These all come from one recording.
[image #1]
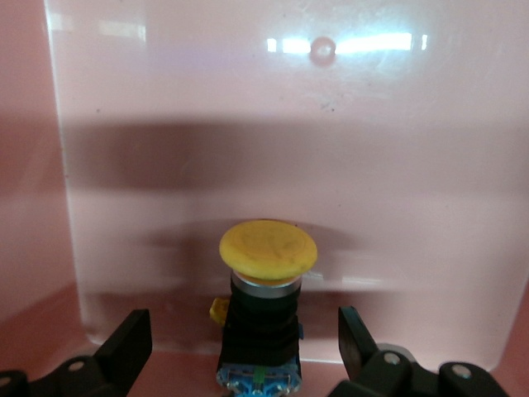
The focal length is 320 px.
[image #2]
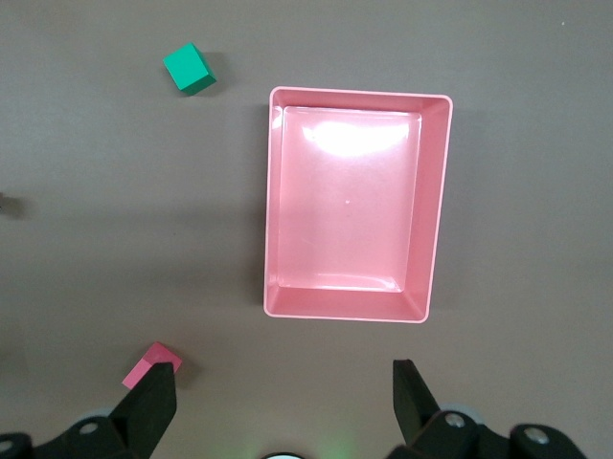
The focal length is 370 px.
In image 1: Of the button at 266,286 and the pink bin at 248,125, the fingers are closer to the button.
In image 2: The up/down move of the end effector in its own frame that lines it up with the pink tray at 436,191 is 73 millimetres up.
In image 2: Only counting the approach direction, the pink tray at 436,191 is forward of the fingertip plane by 365 millimetres.
